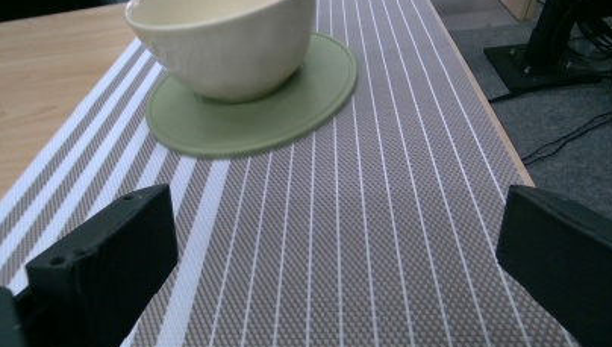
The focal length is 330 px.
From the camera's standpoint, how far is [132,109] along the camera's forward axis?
10.13 inches

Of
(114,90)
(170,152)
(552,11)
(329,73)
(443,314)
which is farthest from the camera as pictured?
(552,11)

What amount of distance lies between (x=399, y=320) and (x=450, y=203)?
60 millimetres

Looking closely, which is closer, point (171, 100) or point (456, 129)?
point (456, 129)

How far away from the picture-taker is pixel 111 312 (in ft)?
0.21

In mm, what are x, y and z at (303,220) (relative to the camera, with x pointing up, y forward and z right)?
(-23, 161, -1)

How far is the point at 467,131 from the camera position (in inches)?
7.19

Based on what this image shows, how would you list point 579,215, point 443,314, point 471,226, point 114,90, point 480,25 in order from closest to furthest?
point 579,215
point 443,314
point 471,226
point 114,90
point 480,25

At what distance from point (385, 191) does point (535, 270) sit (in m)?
0.09

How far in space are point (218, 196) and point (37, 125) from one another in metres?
0.20

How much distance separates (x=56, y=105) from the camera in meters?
0.29

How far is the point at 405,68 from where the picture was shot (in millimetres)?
234

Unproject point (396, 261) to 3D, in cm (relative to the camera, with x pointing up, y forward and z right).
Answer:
(-3.7, 13.9, 3.8)

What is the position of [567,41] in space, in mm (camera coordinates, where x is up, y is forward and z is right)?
(477, 1176, 945)

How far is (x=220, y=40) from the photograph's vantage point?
0.562ft

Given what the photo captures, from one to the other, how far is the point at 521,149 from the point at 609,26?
1.928 ft

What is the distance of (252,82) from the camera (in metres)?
0.20

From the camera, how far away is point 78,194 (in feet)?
0.66

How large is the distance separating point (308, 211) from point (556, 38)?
1410 mm

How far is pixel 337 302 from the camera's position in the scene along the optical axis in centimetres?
13.2

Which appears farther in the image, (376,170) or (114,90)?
(114,90)

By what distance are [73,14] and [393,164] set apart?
51.3cm

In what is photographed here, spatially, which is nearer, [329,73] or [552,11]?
[329,73]
